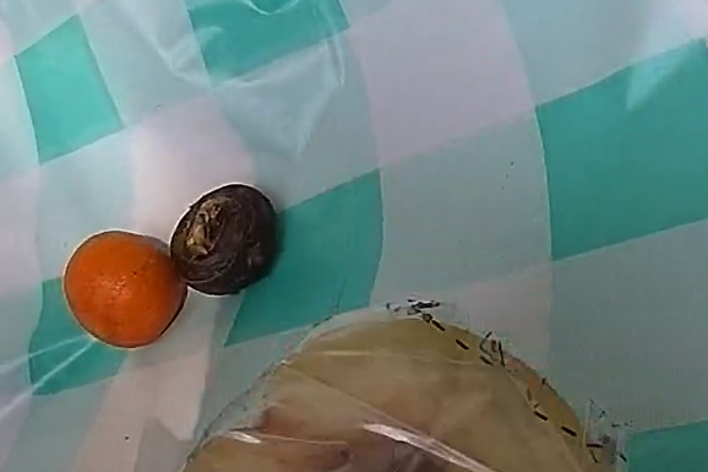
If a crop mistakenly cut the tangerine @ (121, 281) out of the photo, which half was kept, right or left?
Right.
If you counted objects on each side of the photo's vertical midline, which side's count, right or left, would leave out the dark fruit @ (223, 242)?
Right.
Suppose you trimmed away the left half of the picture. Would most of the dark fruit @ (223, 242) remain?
No.
